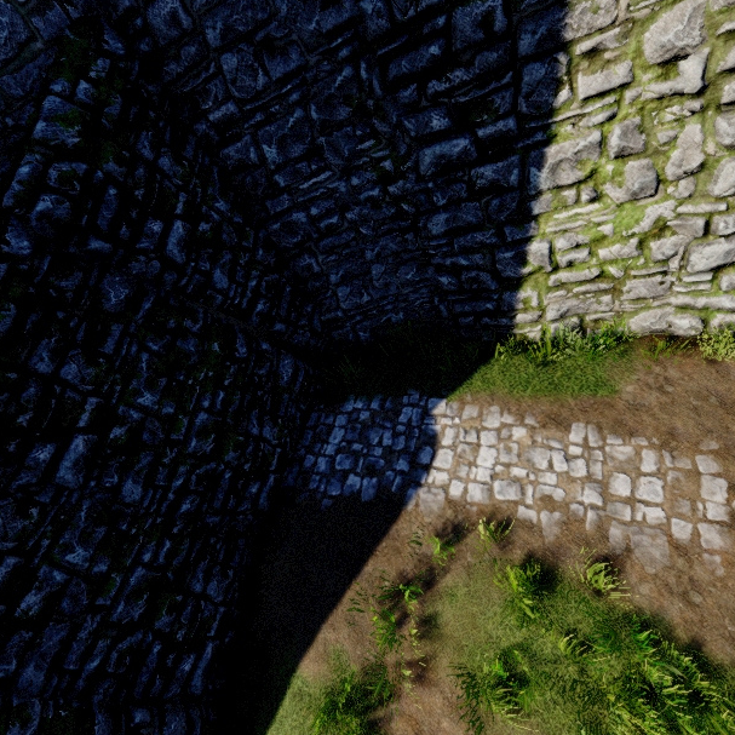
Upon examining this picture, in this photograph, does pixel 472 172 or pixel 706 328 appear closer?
pixel 472 172

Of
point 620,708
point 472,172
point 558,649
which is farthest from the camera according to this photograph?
point 472,172

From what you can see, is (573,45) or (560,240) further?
(560,240)

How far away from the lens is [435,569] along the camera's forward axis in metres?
5.56

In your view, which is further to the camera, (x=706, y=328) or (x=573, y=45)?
(x=706, y=328)

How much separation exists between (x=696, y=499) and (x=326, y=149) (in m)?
7.05

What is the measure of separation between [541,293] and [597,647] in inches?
190

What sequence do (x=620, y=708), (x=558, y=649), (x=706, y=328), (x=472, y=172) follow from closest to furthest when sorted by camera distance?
1. (x=620, y=708)
2. (x=558, y=649)
3. (x=472, y=172)
4. (x=706, y=328)

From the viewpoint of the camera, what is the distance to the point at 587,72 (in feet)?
14.6

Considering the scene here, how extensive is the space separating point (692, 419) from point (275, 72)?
7619 millimetres

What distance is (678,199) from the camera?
507 cm

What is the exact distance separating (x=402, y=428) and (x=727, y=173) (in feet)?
18.2

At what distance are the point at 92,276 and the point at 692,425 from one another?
27.2ft

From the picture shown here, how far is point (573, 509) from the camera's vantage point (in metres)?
5.41

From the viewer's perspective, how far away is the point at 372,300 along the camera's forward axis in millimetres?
7706

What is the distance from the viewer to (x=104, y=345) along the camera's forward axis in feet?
16.2

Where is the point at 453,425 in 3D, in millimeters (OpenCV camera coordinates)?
(1477, 995, 6729)

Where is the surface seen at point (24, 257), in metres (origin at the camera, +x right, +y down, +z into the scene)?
(-3.86, -1.24, 4.28)

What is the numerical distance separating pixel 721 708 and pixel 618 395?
3.65 m

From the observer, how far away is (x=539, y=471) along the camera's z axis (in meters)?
5.84

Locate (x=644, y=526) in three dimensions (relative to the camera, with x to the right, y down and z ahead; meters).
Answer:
(3.53, 2.02, 5.04)

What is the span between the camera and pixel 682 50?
4096 millimetres

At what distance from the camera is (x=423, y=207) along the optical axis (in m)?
6.16
